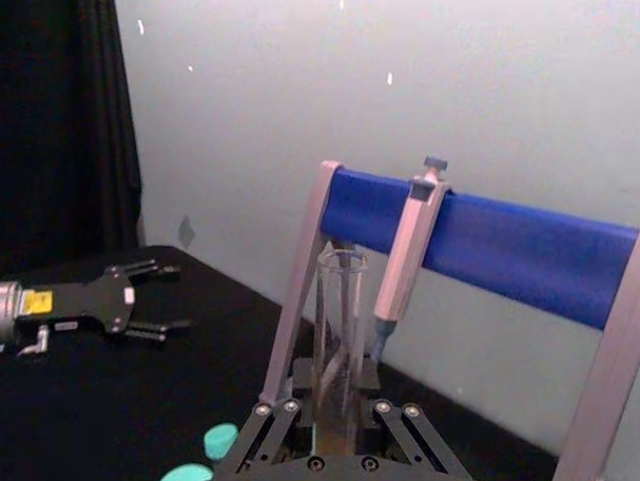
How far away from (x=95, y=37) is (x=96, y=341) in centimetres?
66.2

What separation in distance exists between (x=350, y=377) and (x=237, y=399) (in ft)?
1.255

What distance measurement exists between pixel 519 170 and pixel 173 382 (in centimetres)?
44.9

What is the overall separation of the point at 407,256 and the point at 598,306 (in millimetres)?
130

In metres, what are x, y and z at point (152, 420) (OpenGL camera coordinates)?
(-0.179, -0.192, -0.437)

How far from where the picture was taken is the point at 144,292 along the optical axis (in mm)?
710

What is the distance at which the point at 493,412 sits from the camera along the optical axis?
47.0 centimetres

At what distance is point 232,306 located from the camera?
682 millimetres

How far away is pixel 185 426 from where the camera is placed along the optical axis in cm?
43.2

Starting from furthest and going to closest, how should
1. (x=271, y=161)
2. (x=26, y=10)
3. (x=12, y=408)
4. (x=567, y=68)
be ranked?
(x=26, y=10) → (x=271, y=161) → (x=12, y=408) → (x=567, y=68)

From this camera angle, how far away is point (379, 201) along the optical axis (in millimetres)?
385

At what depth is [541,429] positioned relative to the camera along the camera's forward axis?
1.431ft

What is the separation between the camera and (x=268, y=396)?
461 millimetres

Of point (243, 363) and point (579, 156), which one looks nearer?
point (579, 156)

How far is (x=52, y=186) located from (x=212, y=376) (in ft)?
2.212

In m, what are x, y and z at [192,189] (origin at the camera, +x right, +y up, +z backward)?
(-0.256, 0.103, -0.830)

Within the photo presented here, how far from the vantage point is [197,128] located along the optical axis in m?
0.769

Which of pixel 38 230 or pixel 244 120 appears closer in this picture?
pixel 244 120

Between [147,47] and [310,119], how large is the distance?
48.0 cm

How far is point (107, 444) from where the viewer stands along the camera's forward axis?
402mm

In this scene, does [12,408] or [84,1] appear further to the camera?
[84,1]

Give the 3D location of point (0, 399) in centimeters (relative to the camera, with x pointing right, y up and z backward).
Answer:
(-35.4, -17.6, -45.1)

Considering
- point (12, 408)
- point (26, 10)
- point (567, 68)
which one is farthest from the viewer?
point (26, 10)
